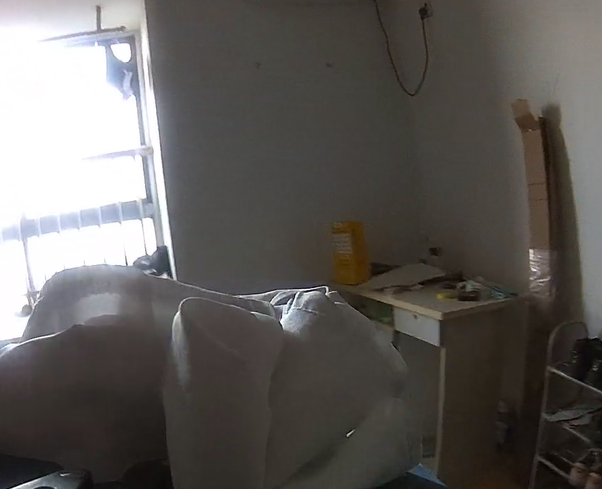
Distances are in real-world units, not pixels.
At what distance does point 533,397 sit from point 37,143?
280.1 cm

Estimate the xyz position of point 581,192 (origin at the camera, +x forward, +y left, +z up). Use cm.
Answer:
(127.9, -89.6, 20.3)

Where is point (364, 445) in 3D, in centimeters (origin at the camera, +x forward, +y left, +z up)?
(7.8, -1.2, -3.6)

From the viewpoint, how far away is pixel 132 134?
2.581 m

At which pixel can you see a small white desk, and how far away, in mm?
(440, 308), 1406 mm

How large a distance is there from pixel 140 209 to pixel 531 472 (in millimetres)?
2393

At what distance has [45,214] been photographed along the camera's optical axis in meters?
2.442

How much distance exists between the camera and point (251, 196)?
6.560 ft

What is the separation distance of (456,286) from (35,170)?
2.340 m

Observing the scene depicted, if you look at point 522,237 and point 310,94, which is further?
point 310,94

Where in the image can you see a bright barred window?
[17,181]

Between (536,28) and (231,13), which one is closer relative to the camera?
(536,28)

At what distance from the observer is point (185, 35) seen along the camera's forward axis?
192.1cm

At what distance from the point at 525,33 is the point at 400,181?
3.209ft

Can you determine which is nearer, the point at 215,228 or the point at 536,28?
the point at 536,28

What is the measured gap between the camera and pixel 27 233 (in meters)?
2.407

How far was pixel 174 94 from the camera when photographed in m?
1.914

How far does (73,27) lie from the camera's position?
2.160m

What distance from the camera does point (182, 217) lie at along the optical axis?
193.6 cm
